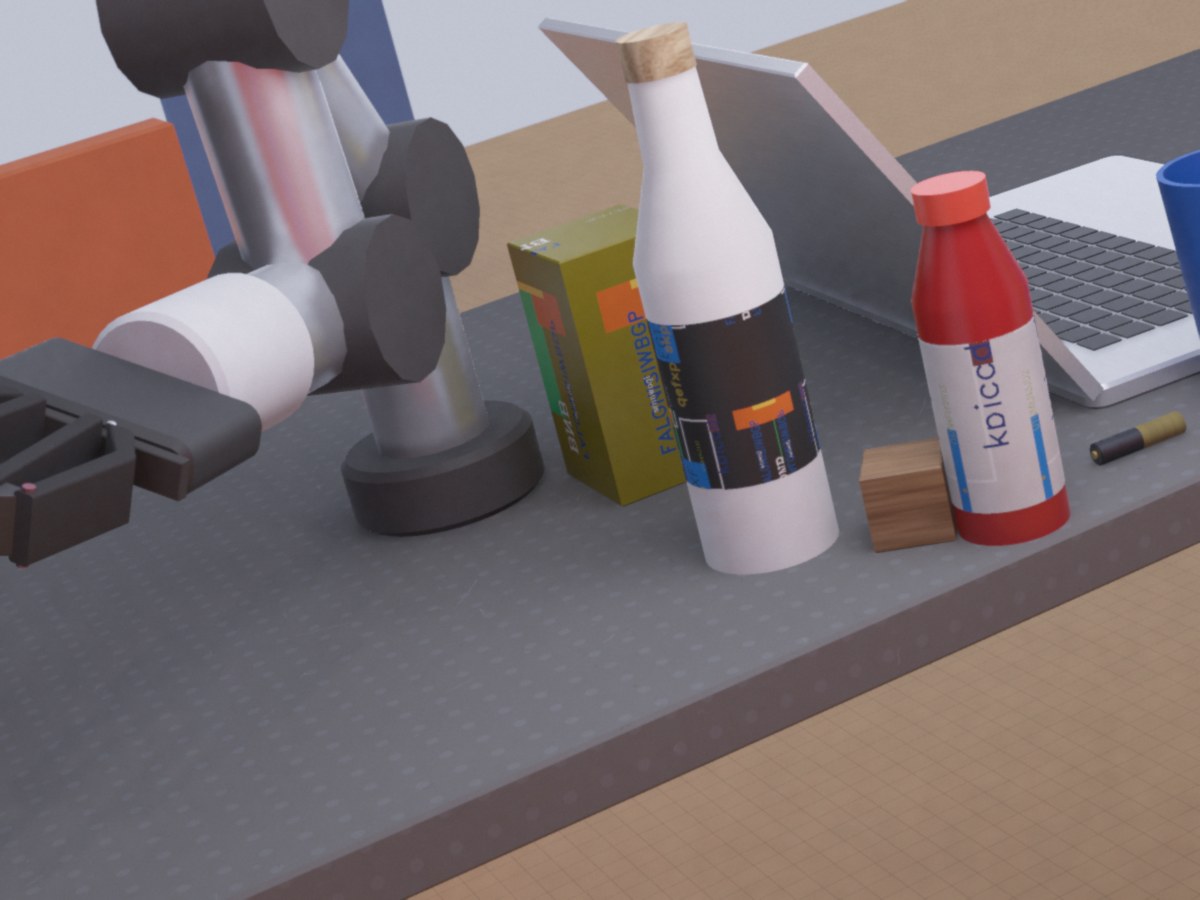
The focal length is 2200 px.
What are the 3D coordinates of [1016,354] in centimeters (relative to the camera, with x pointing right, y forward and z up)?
(16.7, 88.1, 3.8)

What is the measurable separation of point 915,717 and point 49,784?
142.0 cm

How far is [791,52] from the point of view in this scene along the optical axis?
5844 mm

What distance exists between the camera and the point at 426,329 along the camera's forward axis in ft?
3.312

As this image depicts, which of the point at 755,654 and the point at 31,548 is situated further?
the point at 755,654

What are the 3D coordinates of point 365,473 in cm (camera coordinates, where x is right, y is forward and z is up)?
(-11.6, 108.8, -1.2)

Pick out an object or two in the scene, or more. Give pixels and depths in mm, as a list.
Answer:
- bottle [721,327]: 904 mm

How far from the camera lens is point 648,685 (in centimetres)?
86.5

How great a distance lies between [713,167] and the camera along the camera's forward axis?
35.41 inches

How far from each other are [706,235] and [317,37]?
0.204 metres

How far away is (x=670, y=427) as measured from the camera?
1.056 meters

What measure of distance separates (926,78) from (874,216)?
4198 mm

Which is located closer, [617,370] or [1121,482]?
[1121,482]

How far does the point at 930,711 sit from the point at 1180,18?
325.3 cm

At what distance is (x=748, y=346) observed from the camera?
35.76 inches

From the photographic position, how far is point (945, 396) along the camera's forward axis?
35.18 inches

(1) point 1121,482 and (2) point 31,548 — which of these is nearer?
(2) point 31,548

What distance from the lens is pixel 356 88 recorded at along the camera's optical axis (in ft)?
3.345
